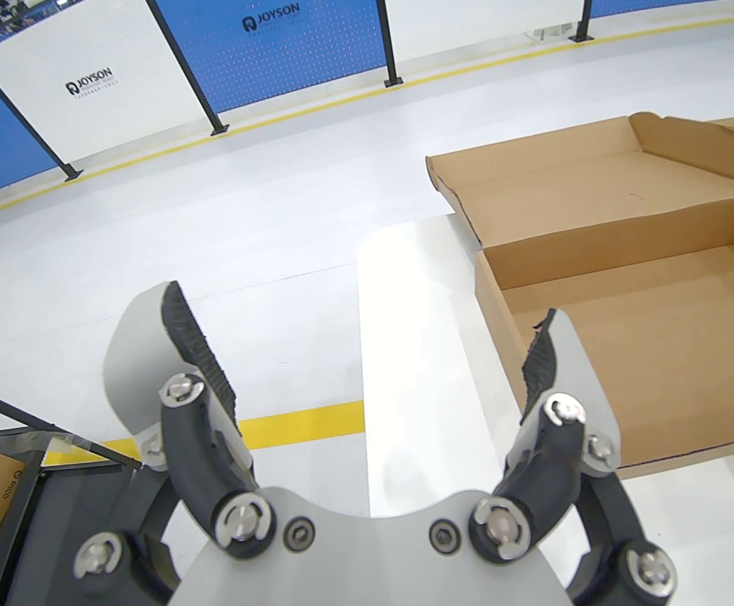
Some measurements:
estimated depth of the spot at pixel (x=372, y=29) ... 2.38m
the spot at pixel (x=82, y=435) distance from the spot at pixel (x=366, y=45) ... 2.89m
camera proximity the spot at pixel (x=146, y=156) vs the spot at pixel (x=81, y=417) ... the spot at pixel (x=81, y=417)
camera-to-spot at pixel (x=82, y=435) distance ... 1.21m
the spot at pixel (x=650, y=360) depth from viewpoint ... 0.30m
